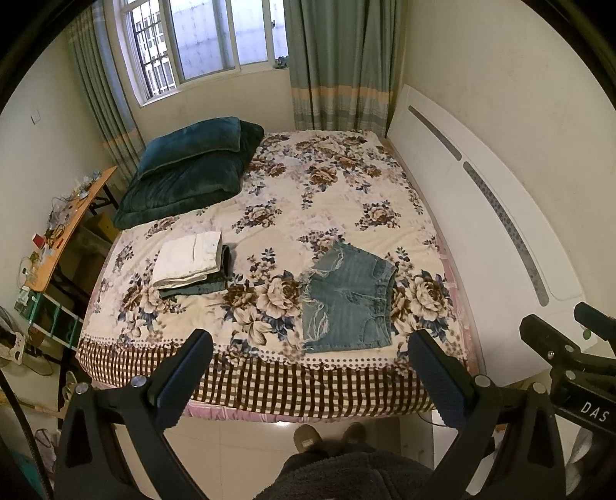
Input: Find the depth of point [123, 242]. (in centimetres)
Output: It's about 110.3 centimetres away.
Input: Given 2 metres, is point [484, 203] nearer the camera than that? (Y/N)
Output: Y
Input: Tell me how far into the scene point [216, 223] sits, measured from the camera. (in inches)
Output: Estimated at 43.3 inches.
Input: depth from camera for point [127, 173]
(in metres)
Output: It's roughly 1.798 metres from the lens.
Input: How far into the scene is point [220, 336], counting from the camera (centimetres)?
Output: Approximately 77.1 centimetres.
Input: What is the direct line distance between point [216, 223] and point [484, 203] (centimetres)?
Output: Close to 121.9 centimetres.
